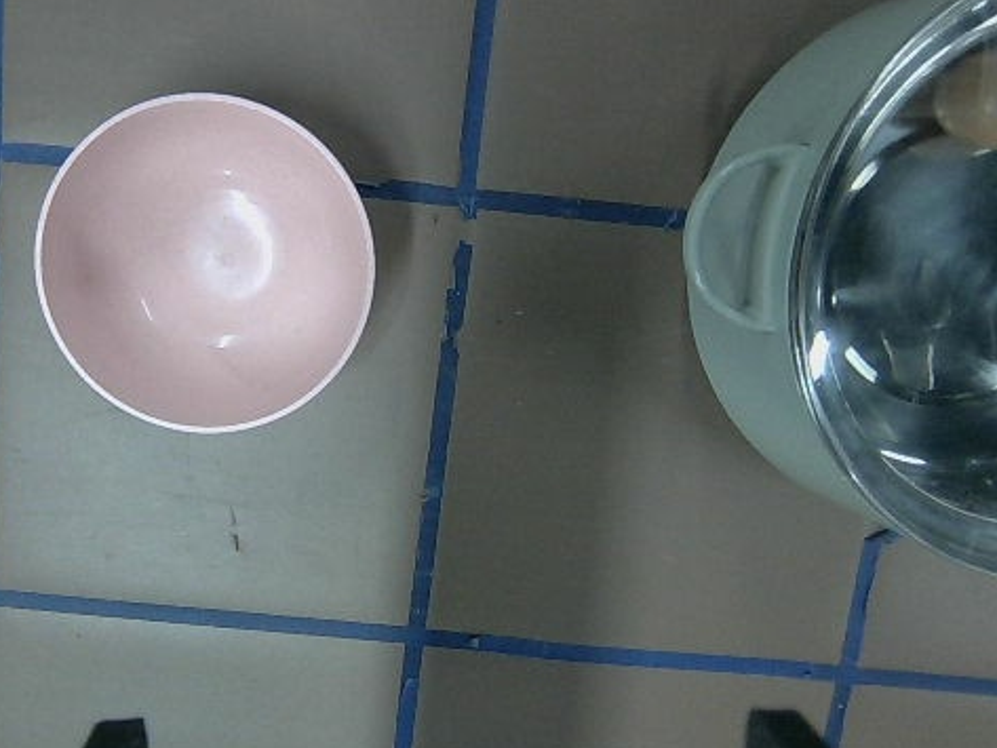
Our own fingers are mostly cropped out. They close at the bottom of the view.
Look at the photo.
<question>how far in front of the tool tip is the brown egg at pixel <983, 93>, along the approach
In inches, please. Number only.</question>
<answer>10.6</answer>
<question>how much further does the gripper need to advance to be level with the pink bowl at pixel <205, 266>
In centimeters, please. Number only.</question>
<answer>33.9</answer>
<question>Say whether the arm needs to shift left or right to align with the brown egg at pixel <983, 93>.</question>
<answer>right</answer>
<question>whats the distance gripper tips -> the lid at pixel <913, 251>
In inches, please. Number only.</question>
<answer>15.6</answer>
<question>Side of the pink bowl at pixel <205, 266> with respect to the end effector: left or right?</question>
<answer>left</answer>
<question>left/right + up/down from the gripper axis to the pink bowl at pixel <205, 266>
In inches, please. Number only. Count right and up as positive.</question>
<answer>(-3.6, 3.3)</answer>
